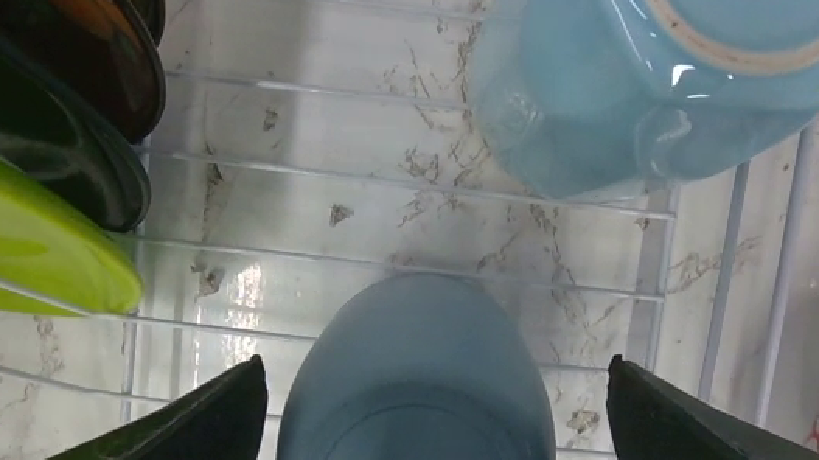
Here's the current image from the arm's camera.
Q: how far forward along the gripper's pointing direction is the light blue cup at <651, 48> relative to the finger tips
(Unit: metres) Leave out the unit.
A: 0.019
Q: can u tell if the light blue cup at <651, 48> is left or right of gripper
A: right
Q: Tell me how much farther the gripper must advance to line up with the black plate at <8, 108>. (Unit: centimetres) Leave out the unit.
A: 4.4
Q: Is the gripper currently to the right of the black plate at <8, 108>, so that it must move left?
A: yes
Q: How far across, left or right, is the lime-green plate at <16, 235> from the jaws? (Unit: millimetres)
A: 104 to the left
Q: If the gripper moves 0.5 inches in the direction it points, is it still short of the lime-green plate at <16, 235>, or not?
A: yes
